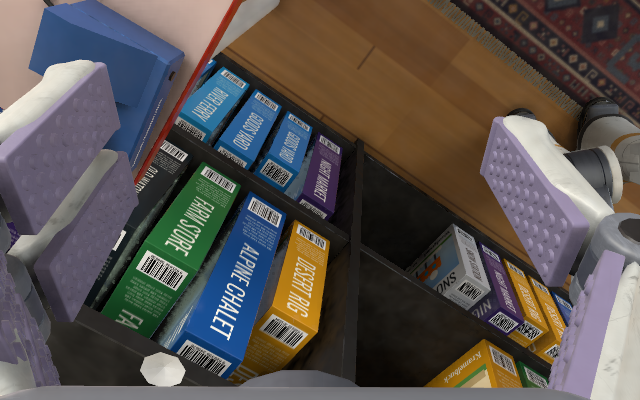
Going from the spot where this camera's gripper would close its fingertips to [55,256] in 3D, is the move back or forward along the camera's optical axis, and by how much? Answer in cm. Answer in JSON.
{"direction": "back", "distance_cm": 2.9}

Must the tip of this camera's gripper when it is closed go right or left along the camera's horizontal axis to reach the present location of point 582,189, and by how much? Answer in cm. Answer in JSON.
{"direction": "right", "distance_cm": 6.0}

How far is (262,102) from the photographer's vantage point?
3.445ft

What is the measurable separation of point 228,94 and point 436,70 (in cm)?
46.5

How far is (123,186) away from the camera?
5.42 inches

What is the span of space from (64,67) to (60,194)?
0.112 ft

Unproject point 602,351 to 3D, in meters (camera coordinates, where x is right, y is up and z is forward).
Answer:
(0.041, -0.022, 0.071)

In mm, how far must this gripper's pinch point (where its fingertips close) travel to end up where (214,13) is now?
280

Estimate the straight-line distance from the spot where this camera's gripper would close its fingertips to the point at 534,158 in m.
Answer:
0.057

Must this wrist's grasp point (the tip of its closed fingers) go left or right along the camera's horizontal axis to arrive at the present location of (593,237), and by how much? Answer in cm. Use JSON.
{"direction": "right", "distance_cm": 5.8}

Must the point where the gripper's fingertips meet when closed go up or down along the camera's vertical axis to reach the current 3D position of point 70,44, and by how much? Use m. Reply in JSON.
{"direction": "up", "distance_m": 0.093}

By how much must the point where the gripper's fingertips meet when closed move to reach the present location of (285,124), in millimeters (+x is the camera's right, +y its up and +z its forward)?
(-70, 149, 905)

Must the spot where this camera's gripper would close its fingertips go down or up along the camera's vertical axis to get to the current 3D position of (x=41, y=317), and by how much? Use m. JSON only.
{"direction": "down", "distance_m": 0.038}

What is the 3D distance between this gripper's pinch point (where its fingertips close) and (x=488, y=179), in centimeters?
5.2

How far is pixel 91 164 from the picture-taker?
0.130 meters

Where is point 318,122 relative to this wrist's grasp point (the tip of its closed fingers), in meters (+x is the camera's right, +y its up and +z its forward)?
(0.000, 0.165, 0.979)

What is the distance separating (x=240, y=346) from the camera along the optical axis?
20.68 inches

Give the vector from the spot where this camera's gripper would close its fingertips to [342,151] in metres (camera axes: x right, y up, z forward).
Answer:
(0.056, 0.101, 1.008)

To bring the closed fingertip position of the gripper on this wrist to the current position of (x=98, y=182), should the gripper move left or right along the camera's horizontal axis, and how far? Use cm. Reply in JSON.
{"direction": "left", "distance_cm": 5.4}

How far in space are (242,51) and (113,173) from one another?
3.410 ft
